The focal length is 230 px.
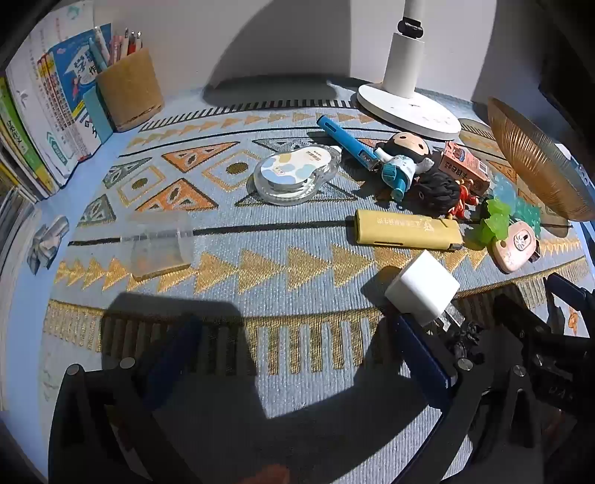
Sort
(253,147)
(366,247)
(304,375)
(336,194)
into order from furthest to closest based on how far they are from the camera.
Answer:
(253,147)
(336,194)
(366,247)
(304,375)

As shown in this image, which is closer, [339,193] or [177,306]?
[177,306]

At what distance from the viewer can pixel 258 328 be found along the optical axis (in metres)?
0.11

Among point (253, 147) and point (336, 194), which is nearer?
point (336, 194)

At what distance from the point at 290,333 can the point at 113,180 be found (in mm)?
237

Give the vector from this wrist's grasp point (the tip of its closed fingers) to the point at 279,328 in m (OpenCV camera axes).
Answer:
(-0.007, 0.005, -0.020)

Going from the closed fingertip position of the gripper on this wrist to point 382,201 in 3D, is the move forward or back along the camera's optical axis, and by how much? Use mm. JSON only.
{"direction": "forward", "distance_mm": 27}

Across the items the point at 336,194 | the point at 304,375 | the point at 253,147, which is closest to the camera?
the point at 304,375

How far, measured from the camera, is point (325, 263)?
0.13 metres

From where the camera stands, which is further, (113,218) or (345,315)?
(113,218)

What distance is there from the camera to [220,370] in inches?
3.84

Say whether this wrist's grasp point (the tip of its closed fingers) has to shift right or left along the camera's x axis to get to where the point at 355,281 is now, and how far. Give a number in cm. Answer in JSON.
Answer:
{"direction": "right", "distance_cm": 3.5}

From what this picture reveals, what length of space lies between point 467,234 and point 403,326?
4.26 inches

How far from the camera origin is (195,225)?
0.15m

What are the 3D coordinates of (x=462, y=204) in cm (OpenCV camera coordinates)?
(13.8, -3.6, 14.8)

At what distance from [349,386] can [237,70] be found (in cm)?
41.7

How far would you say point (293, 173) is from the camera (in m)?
0.15

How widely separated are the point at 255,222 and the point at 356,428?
133 millimetres

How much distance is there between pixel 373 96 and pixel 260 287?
0.28 m

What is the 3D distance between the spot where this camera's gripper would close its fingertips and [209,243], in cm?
6.6

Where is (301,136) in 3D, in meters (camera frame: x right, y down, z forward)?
(0.007, -0.109, 0.204)

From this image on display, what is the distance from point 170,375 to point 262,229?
101 mm

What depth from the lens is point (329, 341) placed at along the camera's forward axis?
10.6cm

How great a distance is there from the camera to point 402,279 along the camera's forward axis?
98 millimetres

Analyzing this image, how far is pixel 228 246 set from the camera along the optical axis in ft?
0.45

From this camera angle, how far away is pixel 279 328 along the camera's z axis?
11.0cm

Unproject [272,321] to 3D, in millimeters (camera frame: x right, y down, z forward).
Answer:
(-11, 37, 112)
